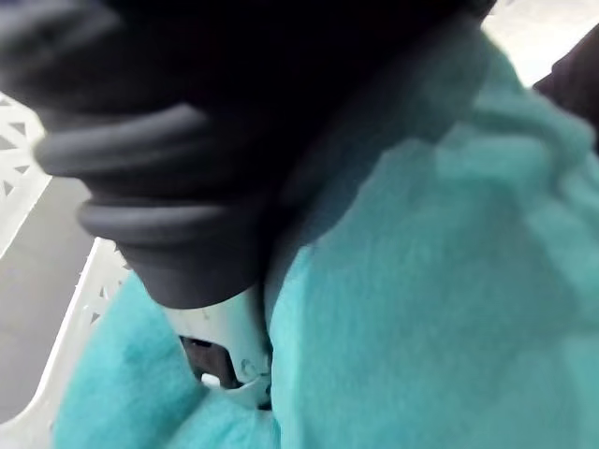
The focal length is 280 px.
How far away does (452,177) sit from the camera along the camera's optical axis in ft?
0.18

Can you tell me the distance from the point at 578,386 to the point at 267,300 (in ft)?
0.20

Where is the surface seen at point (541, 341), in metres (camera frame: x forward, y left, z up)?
(0.053, -0.046, -0.020)

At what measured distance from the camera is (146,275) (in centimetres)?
6.0

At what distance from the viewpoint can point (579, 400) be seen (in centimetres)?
4.8

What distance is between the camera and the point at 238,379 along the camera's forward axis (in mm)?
71

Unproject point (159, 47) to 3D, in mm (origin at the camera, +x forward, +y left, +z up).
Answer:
(37, 18, 25)

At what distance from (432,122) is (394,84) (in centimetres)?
1.1

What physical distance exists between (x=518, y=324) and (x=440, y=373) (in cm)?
1.8

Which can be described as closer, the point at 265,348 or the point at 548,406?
the point at 548,406

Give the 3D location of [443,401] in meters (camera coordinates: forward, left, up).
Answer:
(0.053, -0.028, -0.031)

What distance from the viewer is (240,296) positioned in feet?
0.20

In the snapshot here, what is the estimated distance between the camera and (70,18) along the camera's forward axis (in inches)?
1.31

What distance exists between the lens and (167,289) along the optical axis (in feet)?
0.20

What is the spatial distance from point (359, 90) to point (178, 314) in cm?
6.2

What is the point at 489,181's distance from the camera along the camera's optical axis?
0.06m

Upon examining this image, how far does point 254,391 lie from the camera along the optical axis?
0.07 m

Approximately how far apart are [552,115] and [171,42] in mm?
74

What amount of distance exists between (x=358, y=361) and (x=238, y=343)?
0.091 feet
